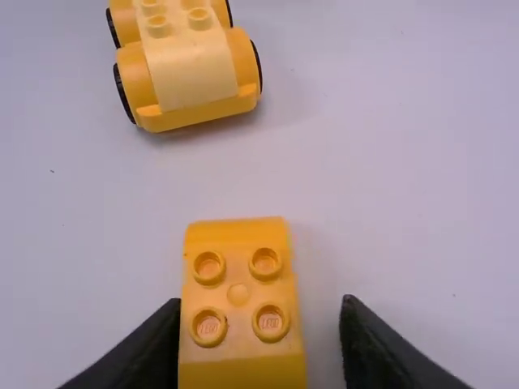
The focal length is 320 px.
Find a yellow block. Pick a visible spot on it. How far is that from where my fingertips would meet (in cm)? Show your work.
Where the fingertips would meet: pixel (262, 314), depth ≈ 9.5 cm
Yellow block: pixel (240, 323), depth ≈ 8.1 cm
Forward = object depth − fingertip depth = 8.1 − 9.5 = -1.4 cm
Right of the fingertips ≈ -0.6 cm
Down from the fingertips ≈ -0.3 cm
Straight-line distance = √(forward² + right² + down²) = √((-1.4)² + (-0.6)² + (-0.3)²) = 1.6 cm
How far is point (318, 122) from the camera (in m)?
0.152
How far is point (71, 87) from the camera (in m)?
0.165
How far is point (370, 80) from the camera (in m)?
0.170
